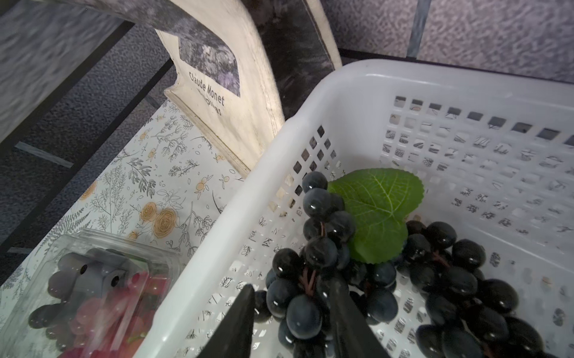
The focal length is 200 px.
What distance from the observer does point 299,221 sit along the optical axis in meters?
0.162

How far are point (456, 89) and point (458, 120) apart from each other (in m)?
0.020

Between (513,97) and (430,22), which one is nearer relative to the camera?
(513,97)

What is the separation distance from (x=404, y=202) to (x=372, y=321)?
74 mm

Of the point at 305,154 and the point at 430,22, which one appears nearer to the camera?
the point at 305,154

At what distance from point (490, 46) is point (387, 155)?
131 millimetres

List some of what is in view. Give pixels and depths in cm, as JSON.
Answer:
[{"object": "green leaf", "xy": [379, 205], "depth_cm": 13.8}, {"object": "white basket", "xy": [357, 80], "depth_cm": 13.9}]

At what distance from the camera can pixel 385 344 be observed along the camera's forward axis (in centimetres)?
15.7

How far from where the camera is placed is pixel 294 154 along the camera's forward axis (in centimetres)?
13.6

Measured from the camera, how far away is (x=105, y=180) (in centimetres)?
35.7

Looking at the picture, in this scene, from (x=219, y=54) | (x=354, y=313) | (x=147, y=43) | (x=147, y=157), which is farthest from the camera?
(x=147, y=43)

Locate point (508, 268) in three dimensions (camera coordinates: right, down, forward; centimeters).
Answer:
(16.6, 6.2, 15.2)

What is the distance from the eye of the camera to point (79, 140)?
38.0 centimetres

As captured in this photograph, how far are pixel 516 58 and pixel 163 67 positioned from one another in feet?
1.835

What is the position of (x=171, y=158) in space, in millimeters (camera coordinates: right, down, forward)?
(-193, -34, 328)

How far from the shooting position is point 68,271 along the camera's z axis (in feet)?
0.635

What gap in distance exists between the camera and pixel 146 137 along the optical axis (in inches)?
14.62

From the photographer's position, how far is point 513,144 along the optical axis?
118 millimetres
